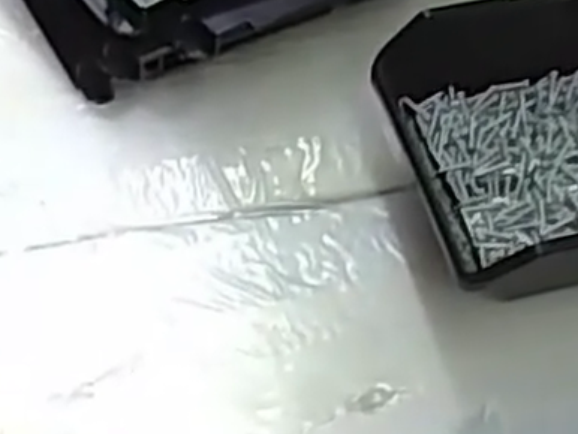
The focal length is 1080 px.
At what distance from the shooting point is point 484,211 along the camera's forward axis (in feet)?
1.475

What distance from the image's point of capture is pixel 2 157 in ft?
1.521

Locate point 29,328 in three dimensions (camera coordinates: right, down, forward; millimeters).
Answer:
(-102, 44, 419)

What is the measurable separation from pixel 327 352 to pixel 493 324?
6.8 cm

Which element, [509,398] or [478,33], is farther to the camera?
[478,33]

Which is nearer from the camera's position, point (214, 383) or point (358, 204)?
point (214, 383)

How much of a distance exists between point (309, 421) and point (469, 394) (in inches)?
2.47

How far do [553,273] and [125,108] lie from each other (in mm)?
198

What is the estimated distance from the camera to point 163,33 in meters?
0.455

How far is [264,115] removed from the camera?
0.486m

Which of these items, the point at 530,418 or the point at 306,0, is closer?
the point at 530,418

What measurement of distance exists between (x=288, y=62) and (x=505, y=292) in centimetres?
15.1

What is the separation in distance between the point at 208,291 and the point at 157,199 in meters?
0.050

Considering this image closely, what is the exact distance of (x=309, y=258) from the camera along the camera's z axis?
1.455 ft

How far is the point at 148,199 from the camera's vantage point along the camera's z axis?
45.6cm

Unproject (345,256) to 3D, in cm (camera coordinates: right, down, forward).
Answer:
(2.3, 1.6, 44.6)

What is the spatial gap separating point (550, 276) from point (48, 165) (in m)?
0.215

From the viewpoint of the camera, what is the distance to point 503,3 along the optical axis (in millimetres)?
453

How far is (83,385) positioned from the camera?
1.338ft

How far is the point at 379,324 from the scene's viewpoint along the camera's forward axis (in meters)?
0.429

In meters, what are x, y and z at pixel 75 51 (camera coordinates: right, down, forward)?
(-0.095, -0.074, 0.480)
